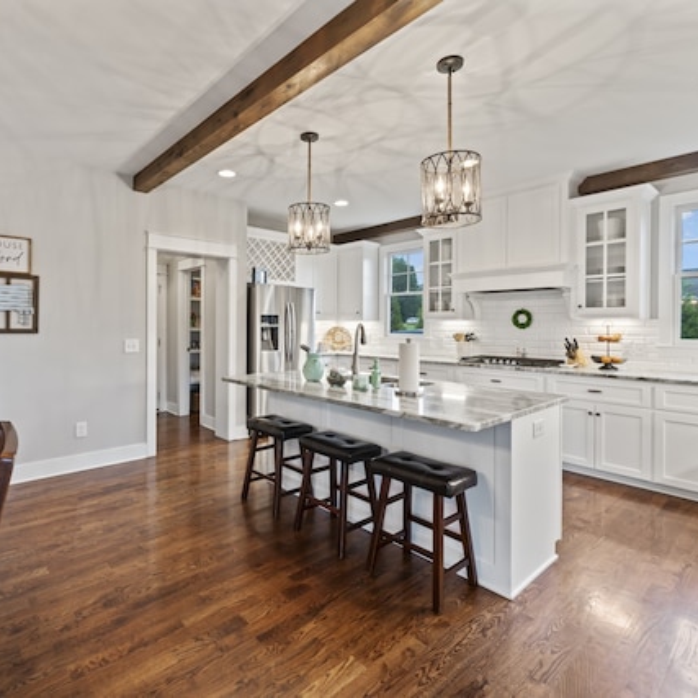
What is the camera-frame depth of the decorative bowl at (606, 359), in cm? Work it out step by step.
Edges: (591, 359), (626, 361)
Actual size across the line of sight ~ 29.8 cm
Size in the image = sqrt((626 - 591)**2 + (361 - 359)**2) = 35 px
Focal length ~ 480 px
Distance from the camera = focal length * actual size / size in the image = 480 * 29.8 / 35 = 408.7 cm
